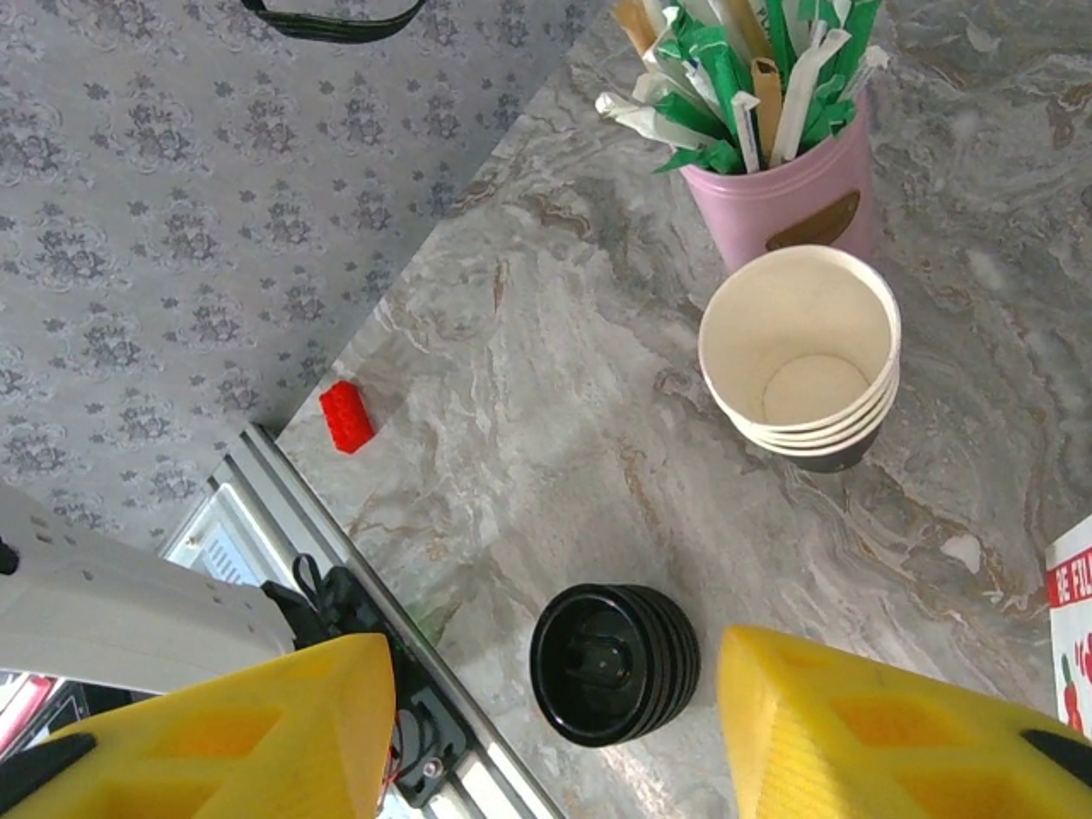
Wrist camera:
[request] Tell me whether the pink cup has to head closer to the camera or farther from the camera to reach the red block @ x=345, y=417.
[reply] farther
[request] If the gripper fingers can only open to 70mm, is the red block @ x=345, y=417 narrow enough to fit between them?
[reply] yes
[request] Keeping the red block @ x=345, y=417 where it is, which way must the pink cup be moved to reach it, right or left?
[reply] left
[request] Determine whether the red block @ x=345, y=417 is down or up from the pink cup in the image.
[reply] down
